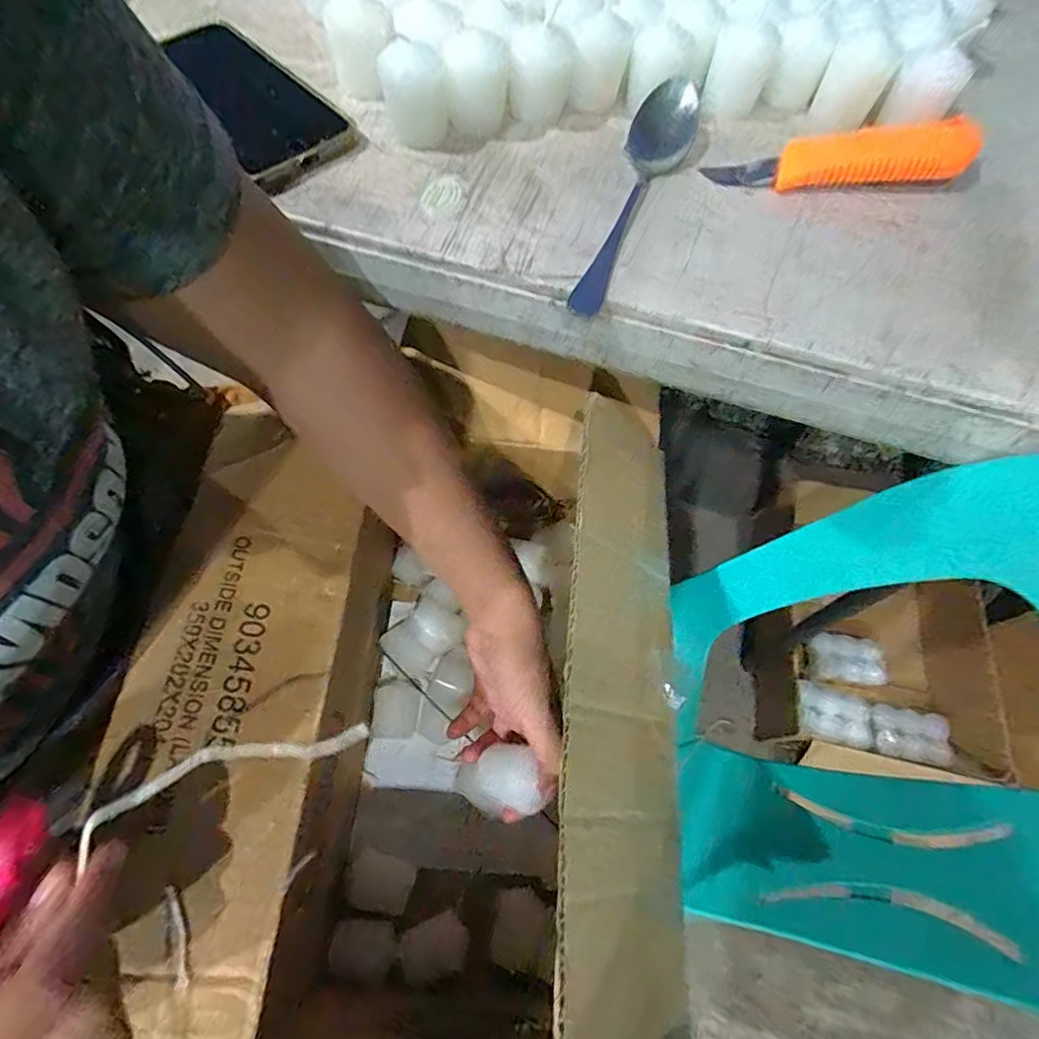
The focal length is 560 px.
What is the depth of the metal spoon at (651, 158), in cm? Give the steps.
Opposite edges: (690, 78), (573, 313)
Physical size parallel to the image plane ≈ 15.0 cm
Size in the image = √((690 − 573)² + (313 − 78)²) = 263 px
Depth = focal length × physical size / size in the image = 560 × 15.0 / 263 = 31.9 cm
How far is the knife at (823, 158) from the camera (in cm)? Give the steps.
Opposite edges: (709, 181), (983, 144)
Physical size parallel to the image plane ≈ 16.7 cm
Size in the image = √((983 − 709)² + (181 − 144)²) = 276 px
Depth = focal length × physical size / size in the image = 560 × 16.7 / 276 = 33.9 cm
